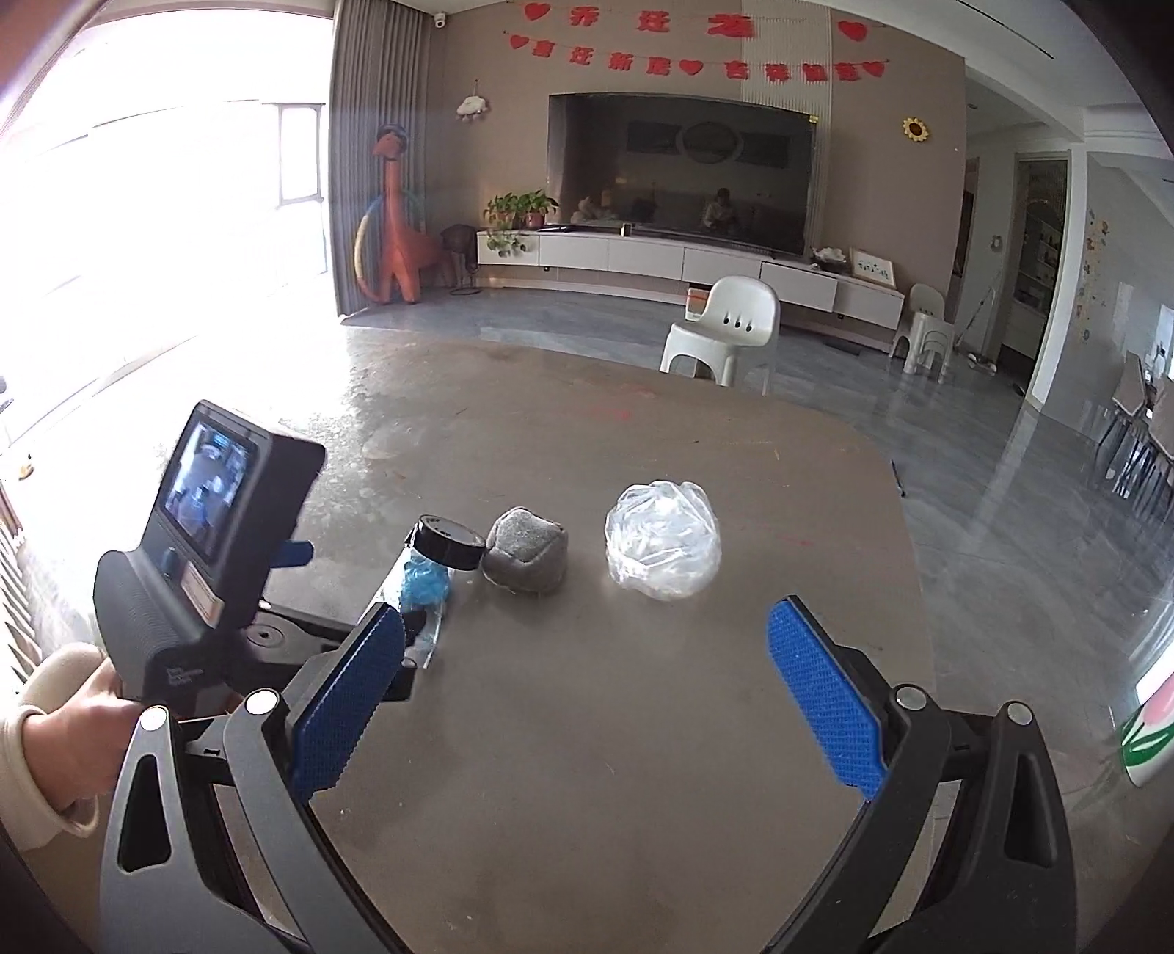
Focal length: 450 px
Prompt: Depth-wise, the white chair at pixel (723,331) or the cloth at pixel (529,551): which comes first? Answer in a sentence.
Response: Of the two, the white chair at pixel (723,331) and the cloth at pixel (529,551), the one nearest the camera is the cloth.

Prompt: The cloth at pixel (529,551) — how wide is it in reality? Round it. Answer in a sentence.
Response: The estimated width of the cloth at pixel (529,551) is 2 inches.

